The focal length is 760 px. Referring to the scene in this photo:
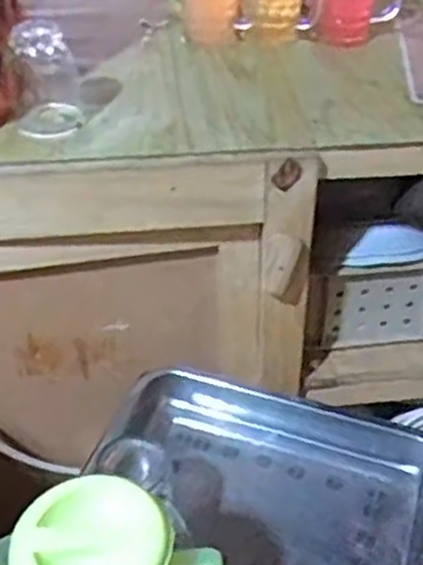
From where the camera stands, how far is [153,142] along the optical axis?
76.8 cm

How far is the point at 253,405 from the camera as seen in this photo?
0.866 metres

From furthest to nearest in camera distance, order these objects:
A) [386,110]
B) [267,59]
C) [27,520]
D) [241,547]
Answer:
[267,59] → [386,110] → [241,547] → [27,520]

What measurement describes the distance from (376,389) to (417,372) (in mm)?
60

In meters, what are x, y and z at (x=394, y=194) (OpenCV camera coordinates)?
(0.265, -0.127, 1.086)

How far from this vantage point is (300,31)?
959 mm

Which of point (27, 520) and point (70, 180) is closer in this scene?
point (27, 520)

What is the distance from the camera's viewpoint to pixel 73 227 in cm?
79.0

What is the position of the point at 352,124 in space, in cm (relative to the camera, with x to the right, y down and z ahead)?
(15.1, -16.8, 80.1)

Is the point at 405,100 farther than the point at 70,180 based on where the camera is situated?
Yes

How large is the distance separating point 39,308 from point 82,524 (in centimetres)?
38.4

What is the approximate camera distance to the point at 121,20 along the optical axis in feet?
3.636

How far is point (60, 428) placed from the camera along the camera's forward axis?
0.978 metres

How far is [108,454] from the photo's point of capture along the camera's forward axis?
0.702 m

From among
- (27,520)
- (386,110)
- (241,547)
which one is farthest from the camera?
(386,110)

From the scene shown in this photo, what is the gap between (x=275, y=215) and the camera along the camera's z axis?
2.593 feet

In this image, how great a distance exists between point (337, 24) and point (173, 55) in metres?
0.213

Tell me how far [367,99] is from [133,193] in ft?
0.980

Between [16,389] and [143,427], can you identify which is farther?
[16,389]

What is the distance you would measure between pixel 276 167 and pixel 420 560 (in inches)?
15.98

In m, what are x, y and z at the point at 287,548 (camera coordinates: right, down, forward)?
(0.075, 0.259, 0.741)

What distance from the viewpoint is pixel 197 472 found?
808 millimetres

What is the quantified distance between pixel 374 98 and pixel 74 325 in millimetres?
437
